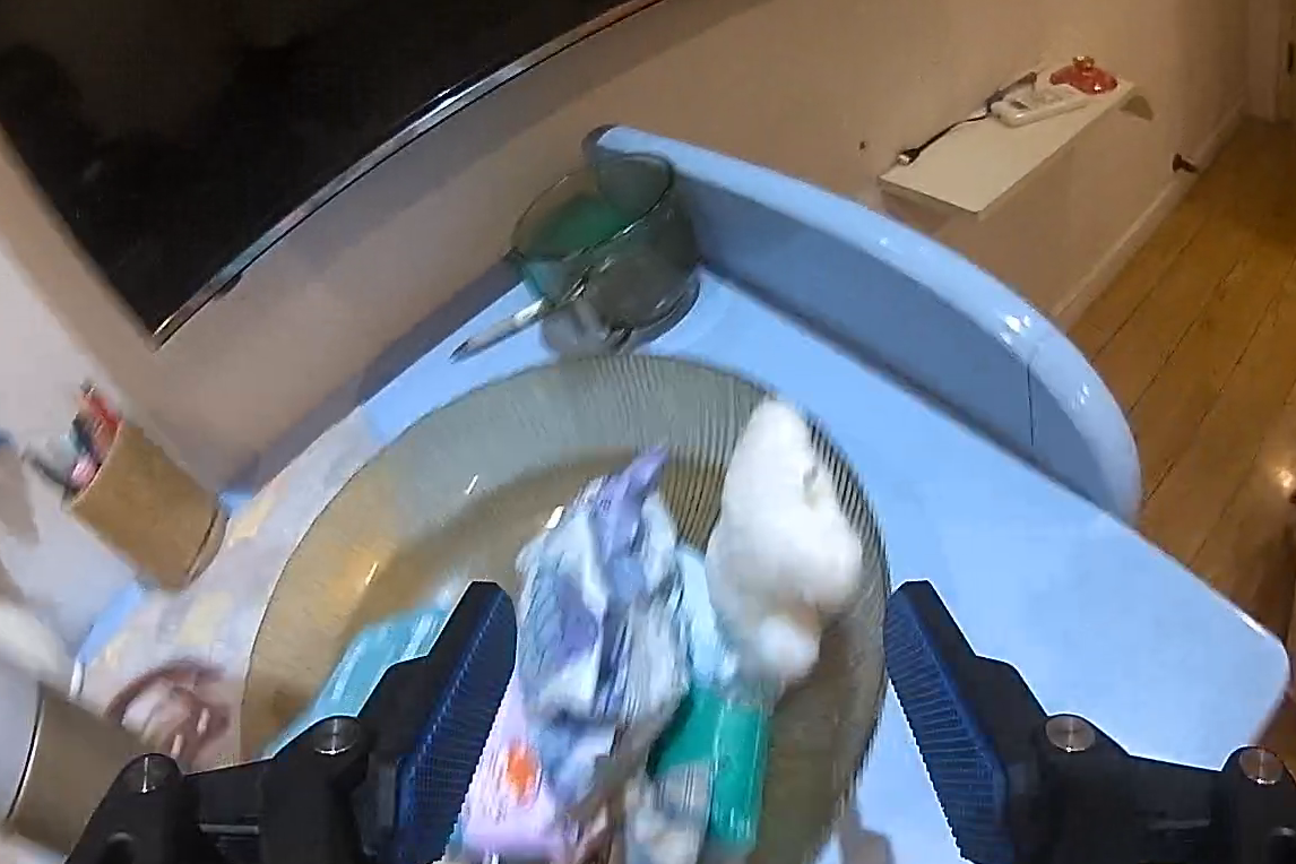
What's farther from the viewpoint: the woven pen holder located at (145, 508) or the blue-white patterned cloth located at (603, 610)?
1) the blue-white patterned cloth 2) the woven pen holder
2) the woven pen holder
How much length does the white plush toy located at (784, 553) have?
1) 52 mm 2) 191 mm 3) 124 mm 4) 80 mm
4) 80 mm
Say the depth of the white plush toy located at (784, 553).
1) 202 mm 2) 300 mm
1) 202 mm
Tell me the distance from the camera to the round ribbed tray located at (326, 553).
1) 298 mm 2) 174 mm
1) 298 mm
